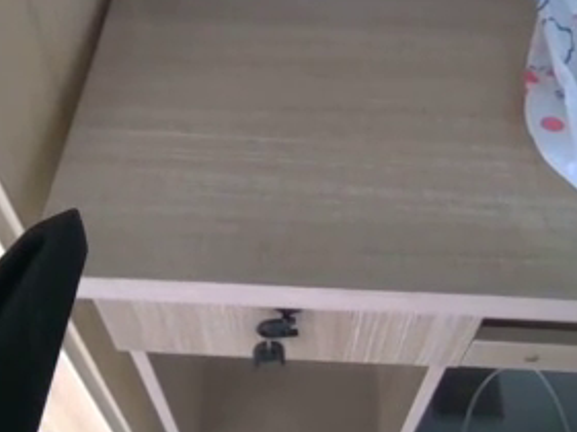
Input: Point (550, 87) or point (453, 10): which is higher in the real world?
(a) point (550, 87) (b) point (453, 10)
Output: a
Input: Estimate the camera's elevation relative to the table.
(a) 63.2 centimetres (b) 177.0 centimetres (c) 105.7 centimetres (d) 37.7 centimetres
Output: d
